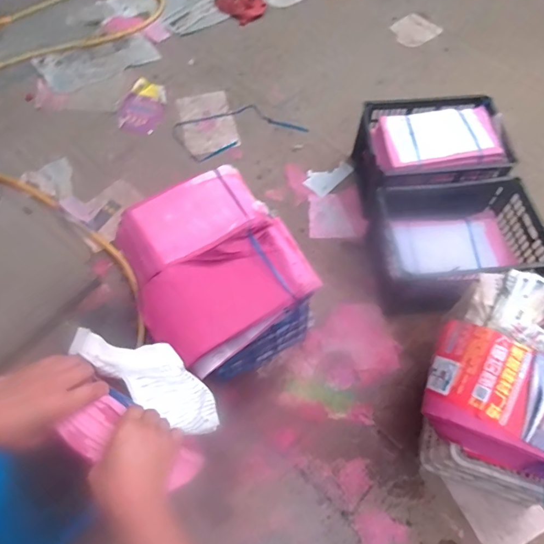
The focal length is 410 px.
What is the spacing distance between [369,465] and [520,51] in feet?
6.532

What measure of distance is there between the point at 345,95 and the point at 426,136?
53.1 cm

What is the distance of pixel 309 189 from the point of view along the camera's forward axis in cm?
164.2

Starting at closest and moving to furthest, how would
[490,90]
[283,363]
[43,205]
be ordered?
[283,363] < [43,205] < [490,90]

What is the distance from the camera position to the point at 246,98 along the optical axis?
185.2 centimetres

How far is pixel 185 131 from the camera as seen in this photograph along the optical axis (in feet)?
5.778

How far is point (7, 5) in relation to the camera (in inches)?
83.40

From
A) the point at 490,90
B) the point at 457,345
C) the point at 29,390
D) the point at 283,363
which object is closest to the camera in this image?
the point at 29,390

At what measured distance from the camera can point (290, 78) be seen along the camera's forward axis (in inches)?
73.28

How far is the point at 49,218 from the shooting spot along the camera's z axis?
157.3 cm

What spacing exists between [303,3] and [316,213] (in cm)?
131.4

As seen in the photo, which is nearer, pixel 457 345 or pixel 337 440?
pixel 457 345

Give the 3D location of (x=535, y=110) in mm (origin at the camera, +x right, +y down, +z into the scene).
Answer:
(1147, -704, 1766)

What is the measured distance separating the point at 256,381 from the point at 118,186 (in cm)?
96.0

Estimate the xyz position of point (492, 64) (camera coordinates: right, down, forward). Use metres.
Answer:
(1.039, -0.979, 1.917)

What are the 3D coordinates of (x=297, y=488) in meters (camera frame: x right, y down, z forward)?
(0.070, 0.598, 1.154)

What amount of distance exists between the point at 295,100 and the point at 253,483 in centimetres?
151.5

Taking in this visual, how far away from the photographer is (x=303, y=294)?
3.324ft

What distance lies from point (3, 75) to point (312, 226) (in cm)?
161.7

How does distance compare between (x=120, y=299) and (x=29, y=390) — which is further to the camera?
(x=120, y=299)

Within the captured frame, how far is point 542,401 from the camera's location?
88.1 centimetres

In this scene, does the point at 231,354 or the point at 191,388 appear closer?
the point at 191,388

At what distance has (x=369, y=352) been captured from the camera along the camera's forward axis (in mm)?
1311
